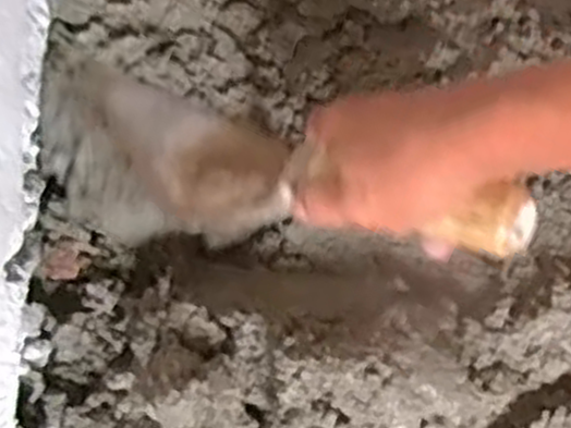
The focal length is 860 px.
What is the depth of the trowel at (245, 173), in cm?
46.6
